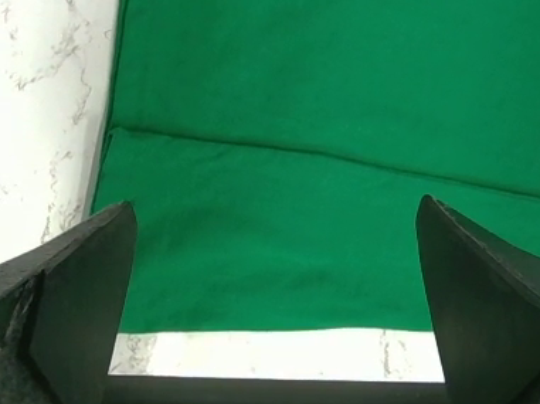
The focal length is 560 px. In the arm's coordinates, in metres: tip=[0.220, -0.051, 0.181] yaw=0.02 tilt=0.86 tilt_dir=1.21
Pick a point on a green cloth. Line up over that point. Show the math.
Green cloth: at (386, 57)
Going straight down, the gripper lands at: (154, 150)
Offset right in the image ≈ 0.148 m
Offset up in the image ≈ 0.054 m
Image right, in the arm's axes = (cos(yaw), sin(yaw)) = (cos(0.02), sin(0.02)) = (1.000, 0.020)
Image up, in the arm's axes = (-sin(yaw), cos(yaw)) = (-0.020, 1.000)
Move = offset right * image right + offset up * image up = 0.148 * (1.000, 0.020) + 0.054 * (-0.020, 1.000) = (0.147, 0.057) m
New position = tip + move = (0.220, -0.051) + (0.147, 0.057) = (0.367, 0.006) m
Distance to move = sqrt(0.147^2 + 0.057^2) = 0.158 m
Already lined up (within 0.02 m)? 0.158 >= 0.02, so no
